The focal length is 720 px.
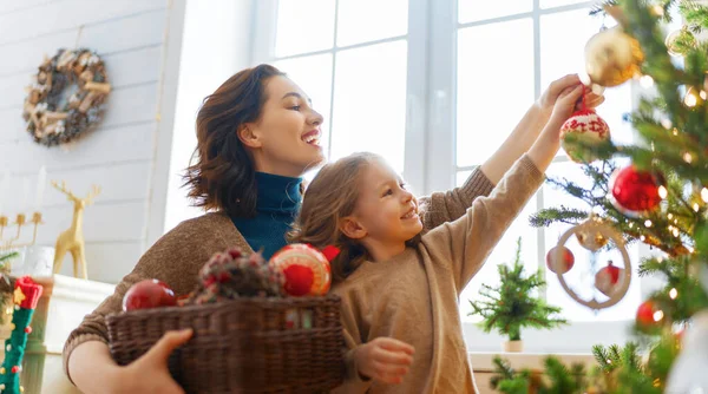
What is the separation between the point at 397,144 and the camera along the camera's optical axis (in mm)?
2439

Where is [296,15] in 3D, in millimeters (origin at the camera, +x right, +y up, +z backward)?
(-219, 693, -2764)

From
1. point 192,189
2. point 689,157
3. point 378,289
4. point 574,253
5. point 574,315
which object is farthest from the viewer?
point 574,315

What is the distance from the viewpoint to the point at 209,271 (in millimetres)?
932

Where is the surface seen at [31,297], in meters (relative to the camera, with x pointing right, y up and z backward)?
(-0.90, -0.28, -2.02)

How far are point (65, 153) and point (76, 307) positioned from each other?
30.2 inches

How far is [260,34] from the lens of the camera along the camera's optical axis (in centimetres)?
281

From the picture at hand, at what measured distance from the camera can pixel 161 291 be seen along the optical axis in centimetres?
104

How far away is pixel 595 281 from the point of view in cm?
103

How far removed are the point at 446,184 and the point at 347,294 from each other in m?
1.10

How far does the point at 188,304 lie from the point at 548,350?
52.3 inches

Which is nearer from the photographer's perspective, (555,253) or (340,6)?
(555,253)

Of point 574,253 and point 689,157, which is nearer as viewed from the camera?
point 689,157

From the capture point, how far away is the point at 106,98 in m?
2.71

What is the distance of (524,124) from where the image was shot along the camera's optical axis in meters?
1.42

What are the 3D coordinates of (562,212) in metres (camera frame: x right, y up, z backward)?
(0.32, -0.02, -1.12)

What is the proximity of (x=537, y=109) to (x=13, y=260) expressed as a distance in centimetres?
191

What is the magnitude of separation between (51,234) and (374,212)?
1777 millimetres

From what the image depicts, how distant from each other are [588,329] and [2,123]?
2.37 m

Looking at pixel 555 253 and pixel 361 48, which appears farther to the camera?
pixel 361 48

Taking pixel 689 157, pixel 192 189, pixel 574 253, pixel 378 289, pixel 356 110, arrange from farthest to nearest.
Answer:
1. pixel 356 110
2. pixel 192 189
3. pixel 378 289
4. pixel 574 253
5. pixel 689 157

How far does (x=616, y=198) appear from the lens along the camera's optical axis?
2.89 feet

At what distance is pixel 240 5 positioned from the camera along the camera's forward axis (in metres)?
2.80
